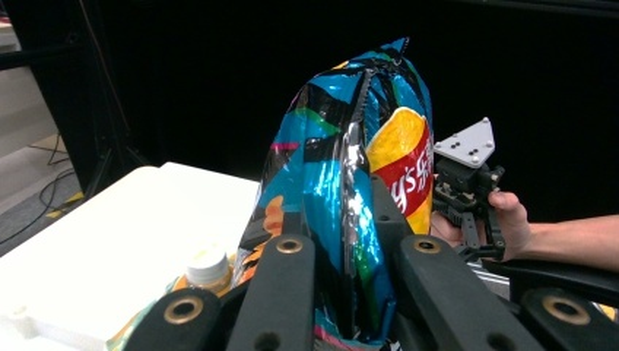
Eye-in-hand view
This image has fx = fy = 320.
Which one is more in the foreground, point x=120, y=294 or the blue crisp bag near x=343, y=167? blue crisp bag near x=343, y=167
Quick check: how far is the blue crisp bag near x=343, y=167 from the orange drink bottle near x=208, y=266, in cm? 17.0
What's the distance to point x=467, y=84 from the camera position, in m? 1.081
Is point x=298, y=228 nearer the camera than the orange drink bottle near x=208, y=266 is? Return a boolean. true
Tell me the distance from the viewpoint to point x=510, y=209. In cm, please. 33.4
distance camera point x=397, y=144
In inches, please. 4.6
